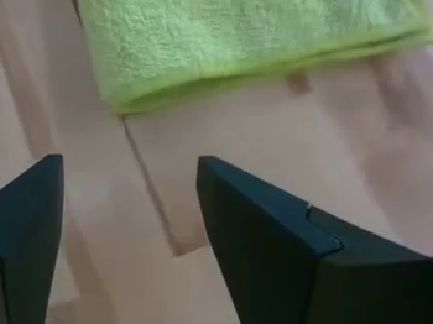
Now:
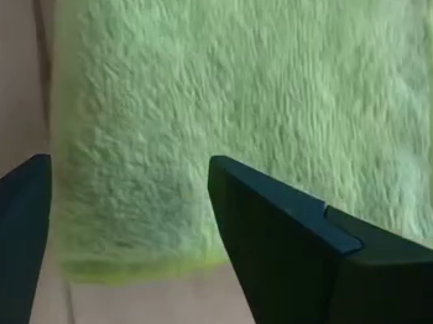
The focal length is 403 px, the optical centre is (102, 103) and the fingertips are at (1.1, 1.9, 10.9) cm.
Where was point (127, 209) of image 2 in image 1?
[135, 46]
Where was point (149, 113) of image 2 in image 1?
out of view
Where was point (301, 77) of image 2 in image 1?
out of view
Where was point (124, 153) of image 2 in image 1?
[125, 17]
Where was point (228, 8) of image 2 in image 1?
out of view
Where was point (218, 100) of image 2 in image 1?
out of view
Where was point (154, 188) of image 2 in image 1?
[150, 33]
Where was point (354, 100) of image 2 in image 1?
out of view
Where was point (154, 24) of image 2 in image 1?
out of view
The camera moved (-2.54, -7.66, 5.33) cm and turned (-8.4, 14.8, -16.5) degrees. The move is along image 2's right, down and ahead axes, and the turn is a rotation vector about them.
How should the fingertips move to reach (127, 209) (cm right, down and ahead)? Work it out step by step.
Same point in image 1: (135, 46)
Lens distortion: small
Corrected for the turn = (135, 46) rotated by (8.4, -14.8, 16.5) degrees = (55, -19)
Parallax in y = -19 - 209 = -228 px
Pixels from centre = -19 - 103 = -122 px
Depth = (focal length · move down - pixels from centre · move ahead) / parallax = (403 · (-7.66) - (-122) · 5.33) / (-228) = (-3086.98 - (-650.26)) / (-228) = -2436.72 / (-228) = 10.7 cm
Right of the camera = (x - centre x) · depth / focal length = (127 - 102) · 10.7 / 403 = 0.7 cm
Down from the camera = (y - centre y) · depth / focal length = (209 - 103) · 10.7 / 403 = 2.8 cm
Offset = (right, down, depth) - fingertips = (0.7, 2.8, 10.7) - (1.1, 1.9, 10.9) = (-0.4, 0.9, -0.2) cm
Would closing now pinch that exact spot? yes
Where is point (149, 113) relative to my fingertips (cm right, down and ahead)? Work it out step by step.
Same point in image 1: out of view, so can't triangulate
Estimated depth ≈ 11.5 cm
Right of the camera = (x - centre x) · depth / focal length = (149 - 102) · 11.5 / 403 = 1.3 cm
Down from the camera = (y - centre y) · depth / focal length = (113 - 103) · 11.5 / 403 = 0.3 cm
Offset = (right, down, depth) - fingertips = (1.3, 0.3, 11.5) - (1.1, 1.9, 10.9) = (0.2, -1.6, 0.6) cm
Would closing now pinch that exact spot? maybe
